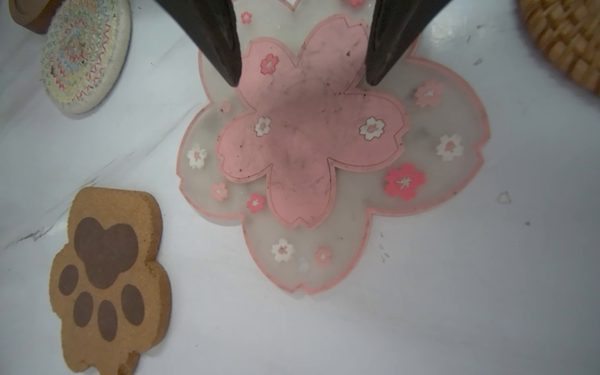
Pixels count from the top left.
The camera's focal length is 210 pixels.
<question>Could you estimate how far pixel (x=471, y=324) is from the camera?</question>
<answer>8.1 cm</answer>
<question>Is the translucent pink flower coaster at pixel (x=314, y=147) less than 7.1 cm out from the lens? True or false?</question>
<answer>False</answer>
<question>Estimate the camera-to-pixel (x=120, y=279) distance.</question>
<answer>13.8 cm</answer>
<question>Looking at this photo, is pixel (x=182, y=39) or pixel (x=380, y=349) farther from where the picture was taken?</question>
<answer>Pixel (x=182, y=39)</answer>
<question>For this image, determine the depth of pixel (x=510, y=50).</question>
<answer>8.3 cm</answer>
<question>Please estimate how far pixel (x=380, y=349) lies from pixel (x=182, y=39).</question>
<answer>20.3 cm</answer>
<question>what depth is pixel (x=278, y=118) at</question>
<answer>11.3 cm</answer>
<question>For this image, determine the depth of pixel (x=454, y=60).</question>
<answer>8.9 cm</answer>
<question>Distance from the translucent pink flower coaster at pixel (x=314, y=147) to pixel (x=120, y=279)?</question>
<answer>15.0 cm</answer>
